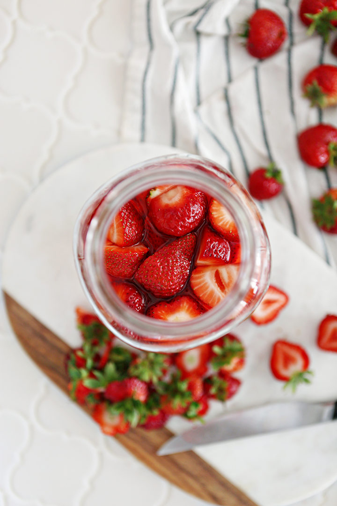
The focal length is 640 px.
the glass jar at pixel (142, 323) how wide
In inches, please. 4.0 inches
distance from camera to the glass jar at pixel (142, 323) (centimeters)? 32.6 centimeters
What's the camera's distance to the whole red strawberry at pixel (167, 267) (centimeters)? 34.9 centimeters
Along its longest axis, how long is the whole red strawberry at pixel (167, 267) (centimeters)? 4.0 centimeters
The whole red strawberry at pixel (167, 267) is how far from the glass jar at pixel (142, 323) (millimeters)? 38 millimeters
